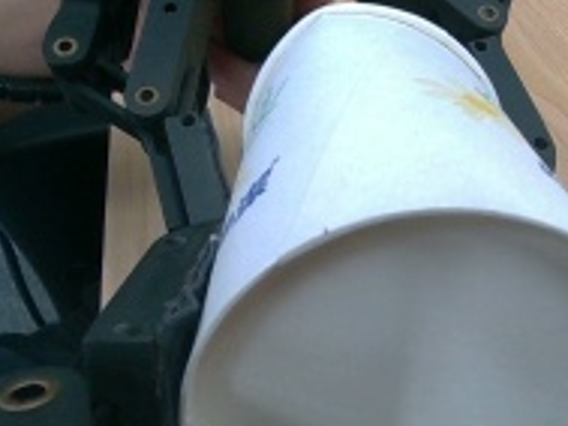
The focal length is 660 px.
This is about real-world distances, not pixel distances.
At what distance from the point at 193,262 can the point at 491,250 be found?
4.0 centimetres

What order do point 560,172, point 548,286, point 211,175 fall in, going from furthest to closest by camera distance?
point 560,172, point 211,175, point 548,286

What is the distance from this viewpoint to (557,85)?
0.321m

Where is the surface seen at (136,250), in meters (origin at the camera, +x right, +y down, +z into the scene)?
(-0.067, 0.018, 0.311)

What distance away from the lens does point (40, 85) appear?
0.955 ft

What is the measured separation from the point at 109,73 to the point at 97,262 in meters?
0.363

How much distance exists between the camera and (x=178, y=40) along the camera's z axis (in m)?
0.145

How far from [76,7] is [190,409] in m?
0.112

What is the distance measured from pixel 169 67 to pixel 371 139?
0.077m

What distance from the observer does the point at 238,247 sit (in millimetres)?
74

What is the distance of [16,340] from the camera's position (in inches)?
14.51

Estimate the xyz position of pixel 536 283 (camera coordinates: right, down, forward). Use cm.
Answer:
(2.7, 0.7, 6.7)

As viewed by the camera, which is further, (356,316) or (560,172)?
(560,172)

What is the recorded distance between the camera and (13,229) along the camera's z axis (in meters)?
0.473

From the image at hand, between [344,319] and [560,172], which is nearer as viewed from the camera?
[344,319]

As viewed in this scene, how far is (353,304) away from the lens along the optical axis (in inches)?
2.71

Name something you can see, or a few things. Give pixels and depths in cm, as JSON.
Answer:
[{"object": "cup", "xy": [431, 397], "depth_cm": 7.2}]

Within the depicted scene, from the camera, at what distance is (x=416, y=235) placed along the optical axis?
0.217ft
